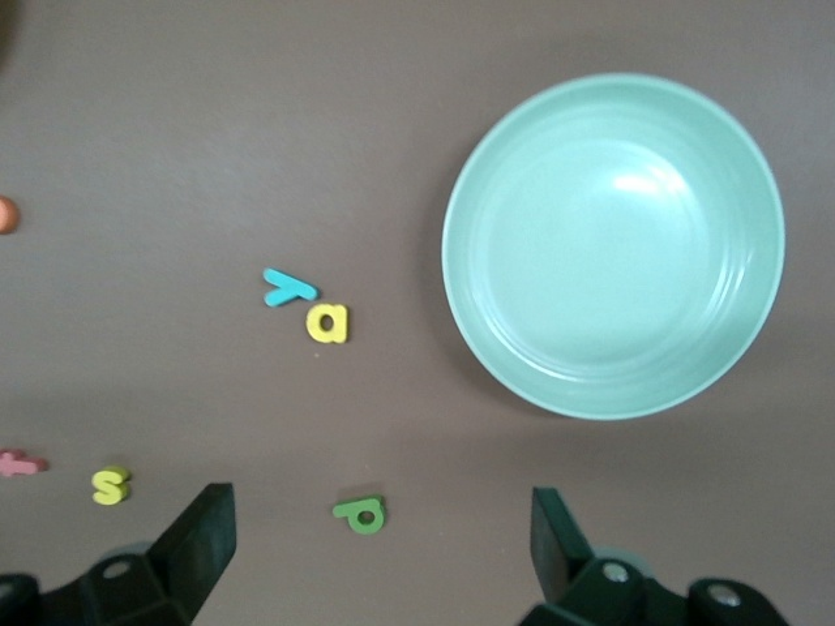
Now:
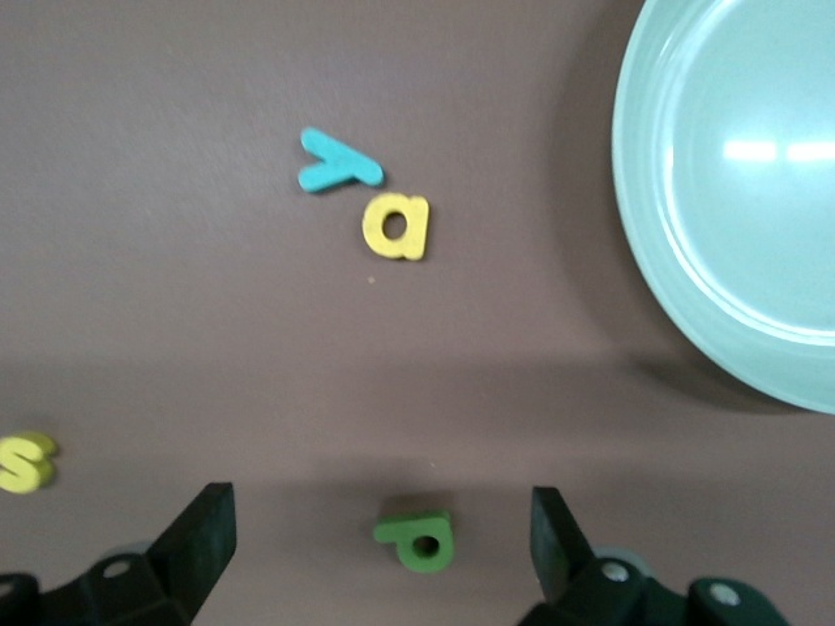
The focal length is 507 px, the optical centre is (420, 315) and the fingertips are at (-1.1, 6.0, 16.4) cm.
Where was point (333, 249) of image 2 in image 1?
[290, 339]
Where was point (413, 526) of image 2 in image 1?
[357, 505]
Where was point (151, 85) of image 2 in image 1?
[167, 247]
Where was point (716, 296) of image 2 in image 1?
[521, 349]
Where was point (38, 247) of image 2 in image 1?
[105, 348]
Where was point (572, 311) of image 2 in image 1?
[442, 364]
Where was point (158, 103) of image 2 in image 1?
[172, 257]
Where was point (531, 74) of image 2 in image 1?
[402, 224]
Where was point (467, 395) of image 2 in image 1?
[384, 421]
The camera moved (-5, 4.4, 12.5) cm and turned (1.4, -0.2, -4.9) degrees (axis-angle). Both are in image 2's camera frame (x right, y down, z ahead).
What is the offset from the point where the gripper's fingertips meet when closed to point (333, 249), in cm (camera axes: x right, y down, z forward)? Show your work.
Same point in image 1: (290, 339)
Lens distortion: small
With the camera's turn undone = (290, 339) rotated by (-1.4, 0.2, 4.9) degrees = (290, 340)
Disparity in y = 340 - 249 = 91 px
Pixels from centre = 340 - 315 = 25 px
Depth = (focal length * move down - pixels from centre * move ahead) / disparity = (507 * 4.4 - 25 * 12.5) / 91 = (2230.8 - 312.5) / 91 = 1918.3 / 91 = 21.1 cm
Right of the camera = (x - centre x) * depth / focal length = (333 - 420) * 21.1 / 507 = -3.6 cm
Down from the camera = (y - centre y) * depth / focal length = (249 - 315) * 21.1 / 507 = -2.7 cm
From the fingertips = (right, down, depth) - fingertips = (-3.6, -2.7, 21.1) - (-1.1, 6.0, 16.4) = (-2.5, -8.7, 4.7) cm
Between the fingers? no
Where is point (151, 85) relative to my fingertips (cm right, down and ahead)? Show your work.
Same point in image 1: (167, 247)
Lens distortion: small
With the camera's turn undone = (167, 247) rotated by (-1.4, 0.2, 4.9) degrees = (176, 239)
Disparity in y = 239 - 85 = 154 px
Pixels from centre = 239 - 315 = -76 px
Depth = (focal length * move down - pixels from centre * move ahead) / disparity = (507 * 4.4 - (-76) * 12.5) / 154 = (2230.8 - (-950)) / 154 = 3180.8 / 154 = 20.7 cm
Right of the camera ≈ -11.2 cm
Down from the camera ≈ -9.5 cm
From the fingertips = (right, down, depth) - fingertips = (-11.2, -9.5, 20.7) - (-1.1, 6.0, 16.4) = (-10.1, -15.5, 4.3) cm
Between the fingers? no
